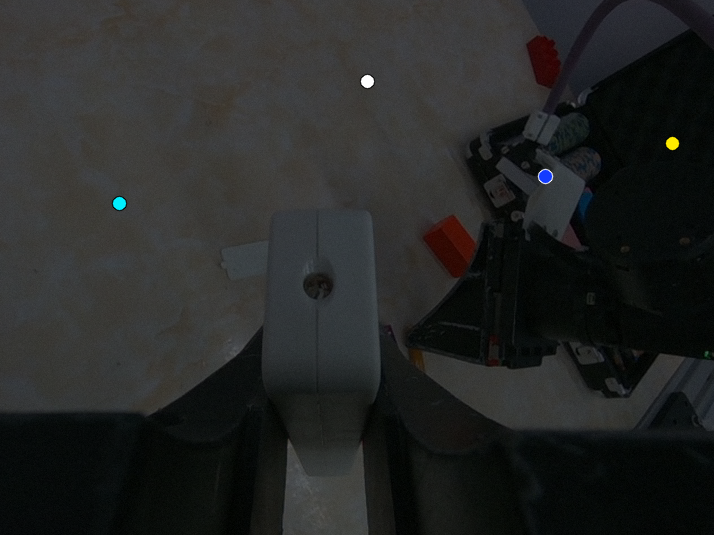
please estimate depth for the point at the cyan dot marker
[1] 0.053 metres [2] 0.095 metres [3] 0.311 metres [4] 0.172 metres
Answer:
3
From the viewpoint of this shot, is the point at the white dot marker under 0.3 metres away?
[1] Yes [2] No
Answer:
2
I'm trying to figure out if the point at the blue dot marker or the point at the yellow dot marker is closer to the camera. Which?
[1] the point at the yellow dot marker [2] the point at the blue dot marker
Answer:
2
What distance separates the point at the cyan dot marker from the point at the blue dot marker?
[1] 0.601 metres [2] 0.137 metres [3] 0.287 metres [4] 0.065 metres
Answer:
3
